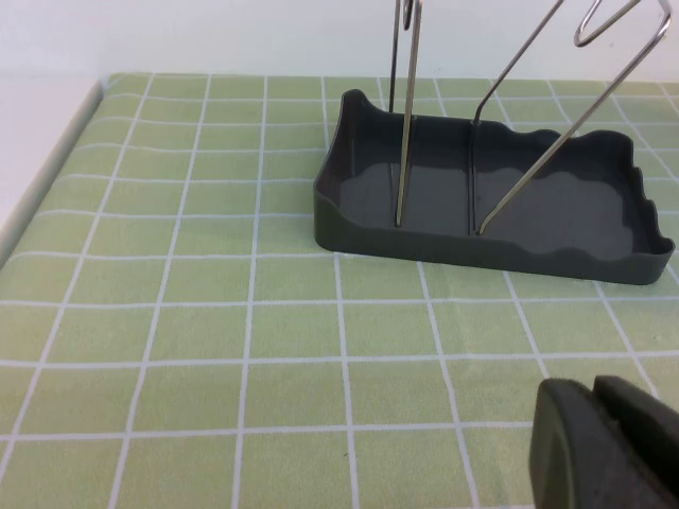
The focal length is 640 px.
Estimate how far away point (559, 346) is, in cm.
33.7
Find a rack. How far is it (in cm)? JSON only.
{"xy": [499, 229], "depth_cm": 41.3}
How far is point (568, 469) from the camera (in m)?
0.09
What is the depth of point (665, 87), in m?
0.58
